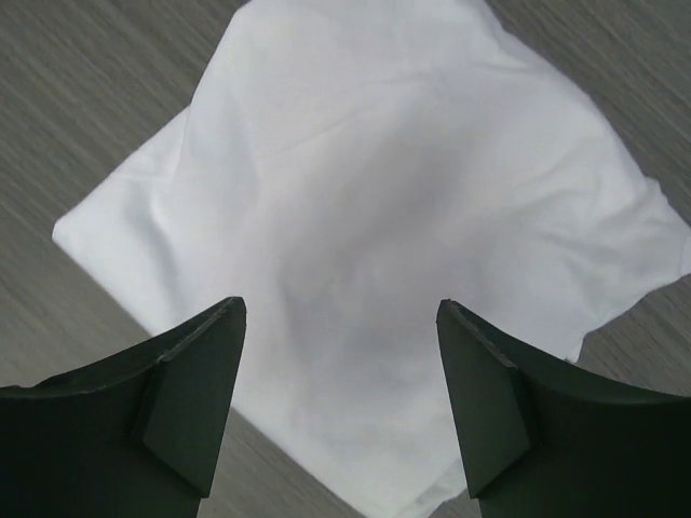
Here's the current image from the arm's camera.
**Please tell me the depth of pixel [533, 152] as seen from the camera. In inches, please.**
approximately 7.3 inches

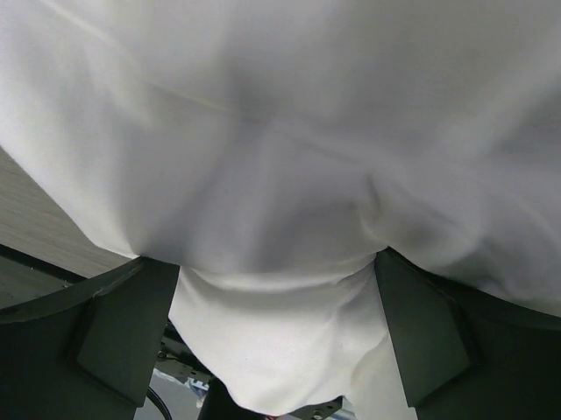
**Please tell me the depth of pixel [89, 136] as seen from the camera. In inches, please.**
approximately 4.3 inches

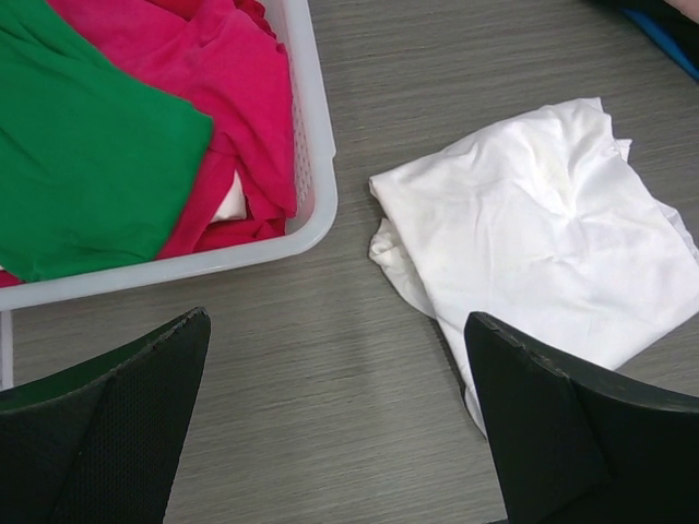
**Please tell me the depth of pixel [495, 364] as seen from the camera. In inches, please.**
approximately 4.8 inches

